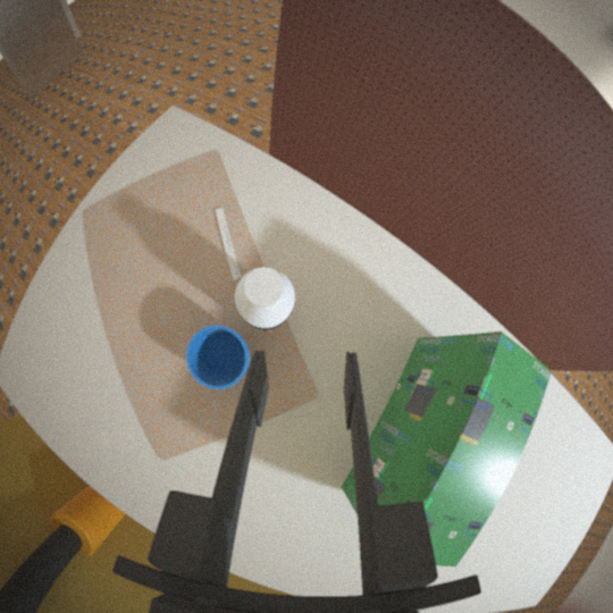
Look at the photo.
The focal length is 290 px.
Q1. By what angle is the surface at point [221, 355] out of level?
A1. 0°.

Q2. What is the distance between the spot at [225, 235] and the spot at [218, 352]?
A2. 14.9 cm.

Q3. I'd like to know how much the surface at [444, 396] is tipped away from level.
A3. 90°.

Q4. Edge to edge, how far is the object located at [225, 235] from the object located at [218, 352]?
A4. 6.4 cm.

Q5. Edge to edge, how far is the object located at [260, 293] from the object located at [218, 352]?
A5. 1.5 cm.

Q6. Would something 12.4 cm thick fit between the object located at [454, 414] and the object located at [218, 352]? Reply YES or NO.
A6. YES.

